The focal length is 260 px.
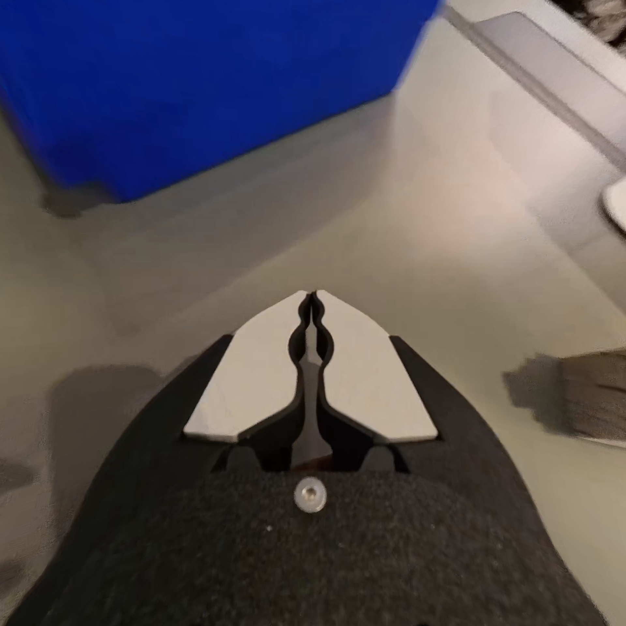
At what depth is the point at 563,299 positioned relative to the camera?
0.644 ft

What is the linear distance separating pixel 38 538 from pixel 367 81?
35.3 centimetres

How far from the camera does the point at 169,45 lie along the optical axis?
12.0cm

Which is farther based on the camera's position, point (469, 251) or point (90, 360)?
point (469, 251)

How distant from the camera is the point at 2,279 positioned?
0.502 feet

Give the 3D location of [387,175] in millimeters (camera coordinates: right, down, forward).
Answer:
(62, -114, 217)

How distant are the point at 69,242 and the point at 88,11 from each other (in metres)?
0.12

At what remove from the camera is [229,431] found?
64 millimetres

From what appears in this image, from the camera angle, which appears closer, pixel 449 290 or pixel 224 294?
pixel 224 294

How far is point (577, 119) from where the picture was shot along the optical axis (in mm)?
274

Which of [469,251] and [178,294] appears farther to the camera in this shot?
[469,251]

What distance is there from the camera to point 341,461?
14.2 centimetres

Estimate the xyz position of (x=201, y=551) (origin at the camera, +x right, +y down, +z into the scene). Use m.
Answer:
(-0.018, 0.038, 0.042)

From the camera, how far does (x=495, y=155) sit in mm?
241

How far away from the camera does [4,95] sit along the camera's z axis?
103 millimetres

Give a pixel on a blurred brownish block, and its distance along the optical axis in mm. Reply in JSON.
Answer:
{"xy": [589, 396], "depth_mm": 157}

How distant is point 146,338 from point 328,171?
17.9cm

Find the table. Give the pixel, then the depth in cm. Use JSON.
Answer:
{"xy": [237, 244], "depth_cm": 18.0}

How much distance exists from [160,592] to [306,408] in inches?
4.48
